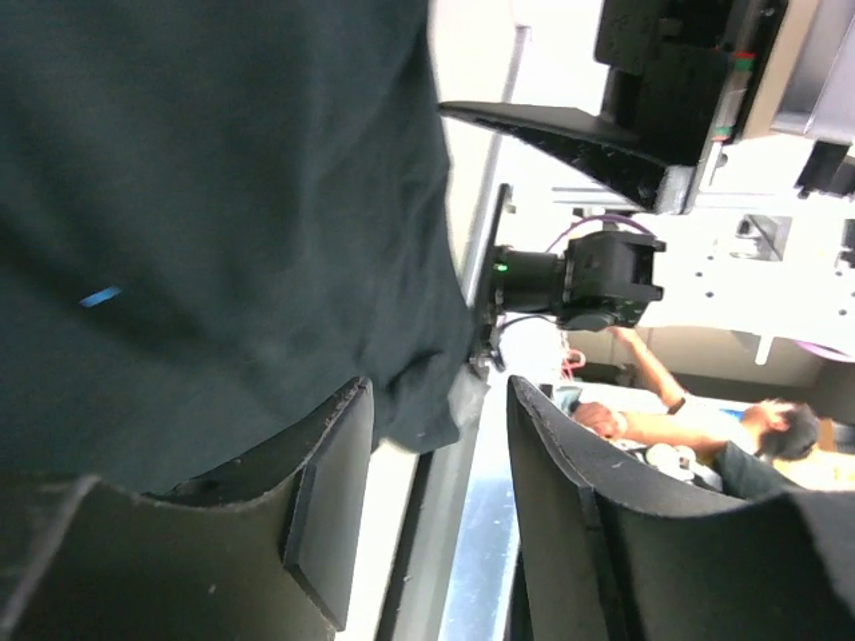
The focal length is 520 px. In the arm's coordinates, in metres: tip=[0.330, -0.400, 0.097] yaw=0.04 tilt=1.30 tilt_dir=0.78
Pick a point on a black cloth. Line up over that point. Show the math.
Black cloth: pixel (223, 166)
Spot straight below the gripper: (230, 366)
Offset right in the picture ≈ -0.007 m
Offset up in the picture ≈ 0.064 m
Picture right, in the arm's axes = (cos(yaw), sin(yaw)) = (cos(0.04), sin(0.04)) = (0.999, 0.040)
Picture up, in the arm's axes = (-sin(yaw), cos(yaw)) = (-0.040, 0.999)
Move = offset right * picture right + offset up * picture up = -0.007 * (0.999, 0.040) + 0.064 * (-0.040, 0.999) = (-0.010, 0.064) m
Goal = tip + move = (0.330, -0.400) + (-0.010, 0.064) = (0.320, -0.336) m
Distance to move = sqrt((-0.010)^2 + 0.064^2) = 0.065 m
Lined up before the move (within 0.02 m)? 0.065 >= 0.02, so no
